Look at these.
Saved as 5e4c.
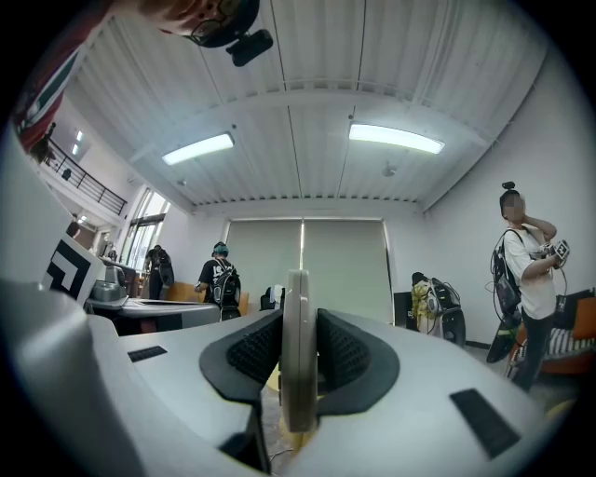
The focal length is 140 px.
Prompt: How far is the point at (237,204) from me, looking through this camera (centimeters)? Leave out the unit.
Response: 334

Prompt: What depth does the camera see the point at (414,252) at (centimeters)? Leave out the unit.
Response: 266

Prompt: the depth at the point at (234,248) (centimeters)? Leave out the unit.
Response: 327

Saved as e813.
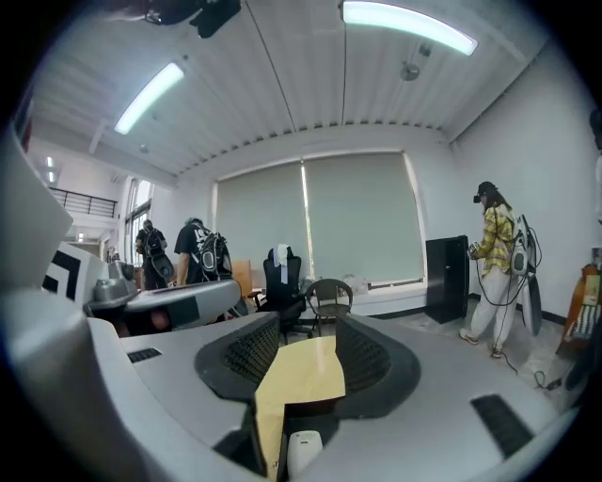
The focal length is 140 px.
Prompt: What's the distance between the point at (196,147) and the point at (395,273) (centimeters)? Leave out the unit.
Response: 427

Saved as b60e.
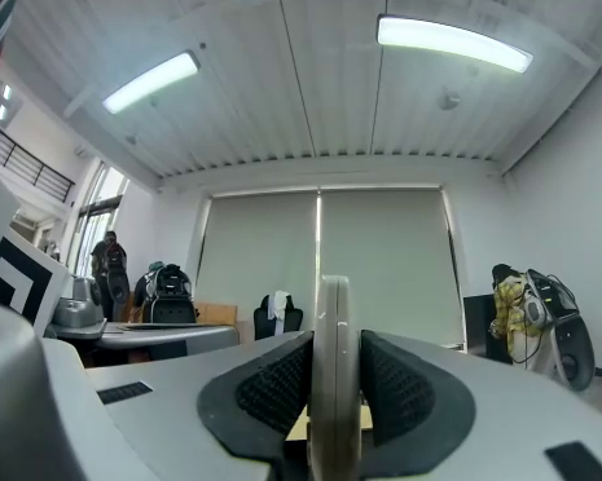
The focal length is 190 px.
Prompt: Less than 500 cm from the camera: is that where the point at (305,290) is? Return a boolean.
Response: true

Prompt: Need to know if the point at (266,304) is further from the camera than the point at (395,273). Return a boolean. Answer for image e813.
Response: false

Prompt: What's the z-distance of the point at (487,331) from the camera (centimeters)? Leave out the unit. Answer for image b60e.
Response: 132

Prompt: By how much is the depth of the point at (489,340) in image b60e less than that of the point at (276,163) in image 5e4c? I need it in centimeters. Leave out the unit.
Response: 98

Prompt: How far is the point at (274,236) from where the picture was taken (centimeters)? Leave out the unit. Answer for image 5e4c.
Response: 330

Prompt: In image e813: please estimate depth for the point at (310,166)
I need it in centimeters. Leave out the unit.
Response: 244

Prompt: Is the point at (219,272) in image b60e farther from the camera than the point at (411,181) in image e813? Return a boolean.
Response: true

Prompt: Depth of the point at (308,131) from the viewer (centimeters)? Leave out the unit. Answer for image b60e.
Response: 234

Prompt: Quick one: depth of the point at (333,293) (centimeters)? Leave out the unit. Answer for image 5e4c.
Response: 278

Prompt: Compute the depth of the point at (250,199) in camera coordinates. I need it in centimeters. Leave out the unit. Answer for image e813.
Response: 262

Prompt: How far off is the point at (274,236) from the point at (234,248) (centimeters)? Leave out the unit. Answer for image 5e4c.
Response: 105

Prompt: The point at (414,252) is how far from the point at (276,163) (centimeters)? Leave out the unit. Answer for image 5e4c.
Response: 339

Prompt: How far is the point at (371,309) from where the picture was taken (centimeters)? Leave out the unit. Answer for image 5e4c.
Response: 258

